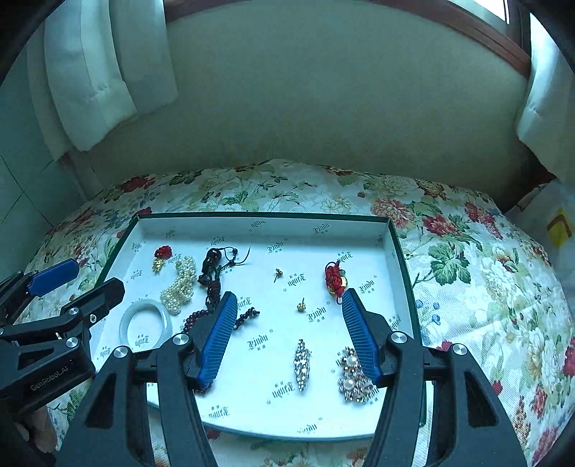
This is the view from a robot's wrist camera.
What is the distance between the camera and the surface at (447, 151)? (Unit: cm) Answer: 38 cm.
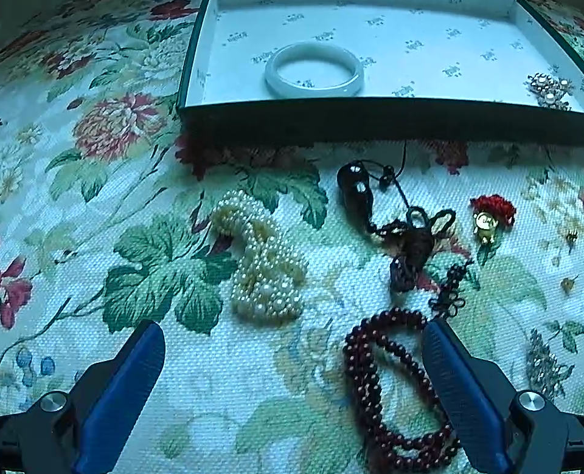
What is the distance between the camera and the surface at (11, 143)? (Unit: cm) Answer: 23 cm.
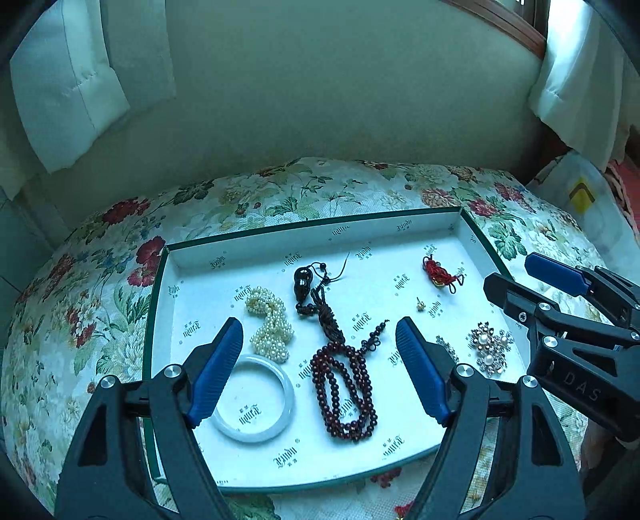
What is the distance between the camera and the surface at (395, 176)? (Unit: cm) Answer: 37 cm.
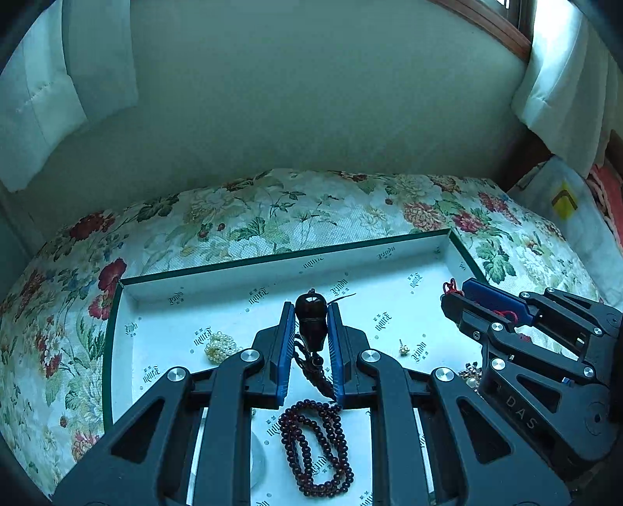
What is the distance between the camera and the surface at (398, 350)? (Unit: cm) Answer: 17 cm.
